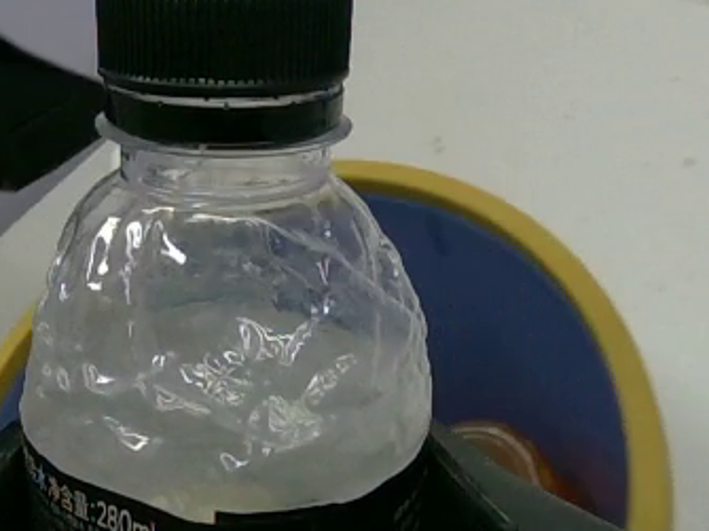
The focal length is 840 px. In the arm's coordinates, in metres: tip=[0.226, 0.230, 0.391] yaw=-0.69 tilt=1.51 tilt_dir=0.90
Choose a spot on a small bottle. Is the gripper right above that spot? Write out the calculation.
Small bottle: at (225, 409)
Spot straight below the gripper: (227, 400)
Offset right in the picture ≈ 0.016 m
Offset up in the picture ≈ -0.026 m
Picture right, in the arm's axes = (cos(yaw), sin(yaw)) = (cos(-0.69), sin(-0.69)) = (0.771, -0.637)
Picture up, in the arm's axes = (-sin(yaw), cos(yaw)) = (0.637, 0.771)
Move = offset right × picture right + offset up × picture up = 0.016 × (0.771, -0.637) + (-0.026) × (0.637, 0.771) = (-0.004, -0.030) m
Goal = tip + move = (0.226, 0.230) + (-0.004, -0.030) = (0.222, 0.200) m
Distance to move = √((-0.004)² + (-0.030)²) = 0.030 m
Lined up (within 0.02 m)? 0.030 ≥ 0.02, so no
